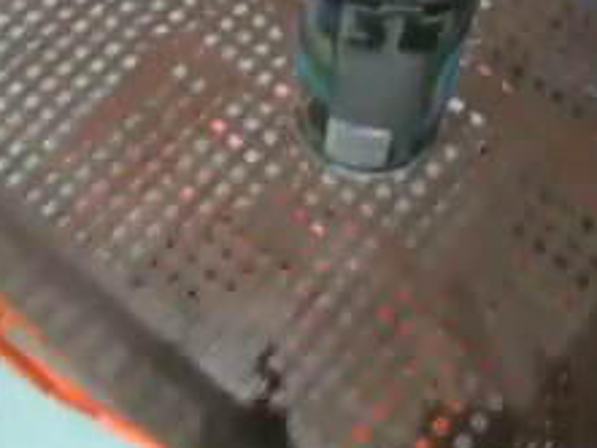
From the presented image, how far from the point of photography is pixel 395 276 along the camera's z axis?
39.2 centimetres

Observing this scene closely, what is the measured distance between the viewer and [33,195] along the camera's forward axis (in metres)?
0.403

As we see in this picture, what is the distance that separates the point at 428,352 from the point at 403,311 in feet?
0.064

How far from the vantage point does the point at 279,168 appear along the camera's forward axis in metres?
0.408

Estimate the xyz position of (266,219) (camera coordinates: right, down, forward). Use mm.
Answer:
(-13, -2, 400)

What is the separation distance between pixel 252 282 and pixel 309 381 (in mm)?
49

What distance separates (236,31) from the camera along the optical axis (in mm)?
430

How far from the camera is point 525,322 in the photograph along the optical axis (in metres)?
0.385

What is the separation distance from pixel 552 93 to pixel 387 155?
9.0 cm

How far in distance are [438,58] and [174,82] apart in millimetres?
149

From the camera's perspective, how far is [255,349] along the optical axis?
0.382 m

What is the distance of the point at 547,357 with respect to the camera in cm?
38.0

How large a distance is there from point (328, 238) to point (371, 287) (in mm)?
28

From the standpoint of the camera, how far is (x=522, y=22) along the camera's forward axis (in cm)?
43.8

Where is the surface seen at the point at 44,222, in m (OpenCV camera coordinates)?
(-0.112, -0.001, 0.398)

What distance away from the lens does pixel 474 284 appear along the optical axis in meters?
0.391

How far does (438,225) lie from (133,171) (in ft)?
0.455

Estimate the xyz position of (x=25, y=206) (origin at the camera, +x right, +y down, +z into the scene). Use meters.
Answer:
(-0.122, -0.008, 0.400)
